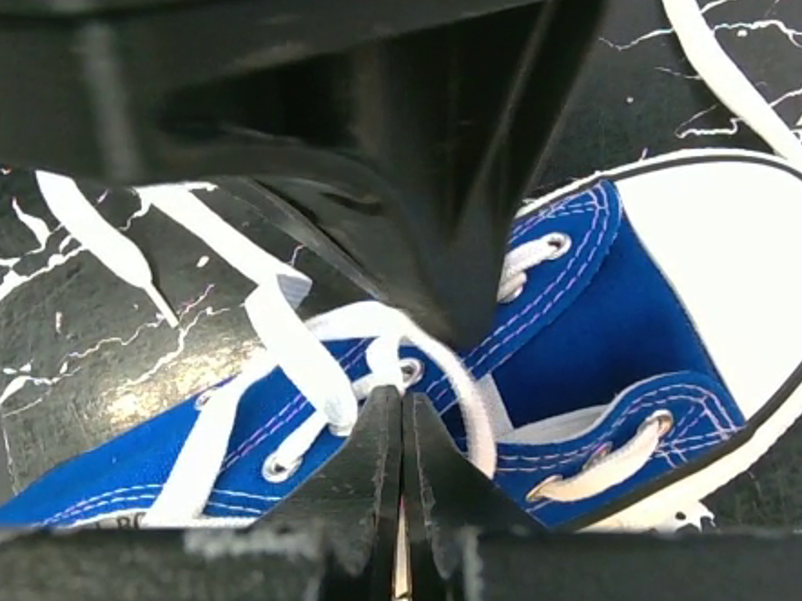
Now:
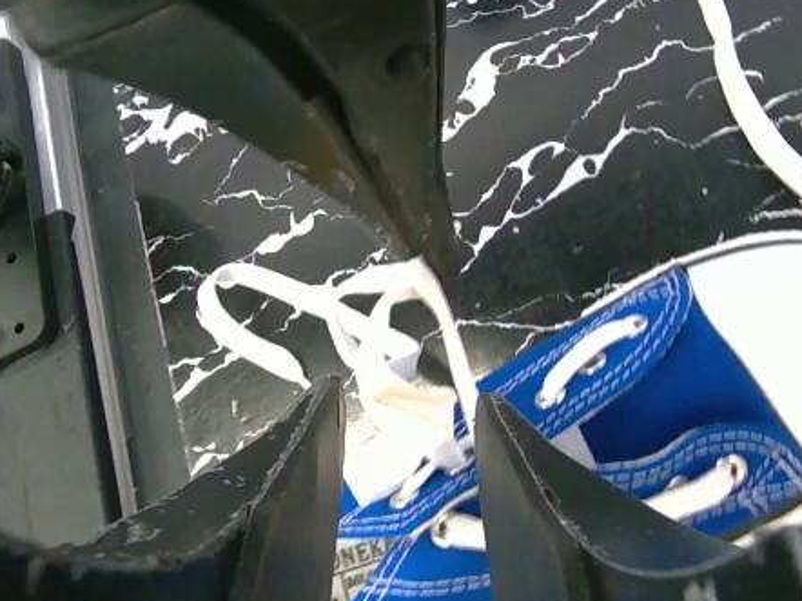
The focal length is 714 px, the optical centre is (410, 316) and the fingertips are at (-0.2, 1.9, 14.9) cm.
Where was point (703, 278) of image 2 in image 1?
[632, 194]
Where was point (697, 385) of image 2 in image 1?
[624, 319]
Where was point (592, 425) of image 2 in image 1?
[506, 369]
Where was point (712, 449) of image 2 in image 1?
[644, 405]
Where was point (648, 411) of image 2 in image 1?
[568, 349]
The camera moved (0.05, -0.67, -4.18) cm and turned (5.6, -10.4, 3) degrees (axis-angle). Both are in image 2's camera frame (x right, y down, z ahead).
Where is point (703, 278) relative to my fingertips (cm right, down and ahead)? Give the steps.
Match in image 1: (632, 194)
Lens distortion: small
With the camera's turn undone = (632, 194) rotated by (-5.6, 10.4, -3) degrees = (775, 243)
Shift in x = 775 − 703 = 72 px
Pixels from centre = 775 − 410 = 365 px
Depth = (focal length × move right − pixels from centre × move ahead) / shift = (714 × 0.05 − 365 × (-4.18)) / 72 = (35.7 − (-1525.7)) / 72 = 1561.4 / 72 = 21.7 cm
Right of the camera = (x − centre x) × depth / focal length = (703 − 410) × 21.7 / 714 = 8.9 cm
Down from the camera = (y − centre y) × depth / focal length = (278 − 316) × 21.7 / 714 = -1.2 cm
Offset = (right, down, depth) − fingertips = (8.9, -1.2, 21.7) − (-0.2, 1.9, 14.9) = (9.1, -3.1, 6.8) cm
Between the fingers? no
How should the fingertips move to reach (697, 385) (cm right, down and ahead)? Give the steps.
Match in image 1: (624, 319)
Lens distortion: small
With the camera's turn undone = (624, 319) rotated by (-5.6, 10.4, -3) degrees = (778, 376)
Shift in x = 778 − 697 = 81 px
Pixels from centre = 778 − 410 = 368 px
Depth = (focal length × move right − pixels from centre × move ahead) / shift = (714 × 0.05 − 368 × (-4.18)) / 81 = (35.7 − (-1538.24)) / 81 = 1573.94 / 81 = 19.4 cm
Right of the camera = (x − centre x) × depth / focal length = (697 − 410) × 19.4 / 714 = 7.8 cm
Down from the camera = (y − centre y) × depth / focal length = (385 − 316) × 19.4 / 714 = 1.9 cm
Offset = (right, down, depth) − fingertips = (7.8, 1.9, 19.4) − (-0.2, 1.9, 14.9) = (8.0, 0.0, 4.5) cm
Between the fingers? no
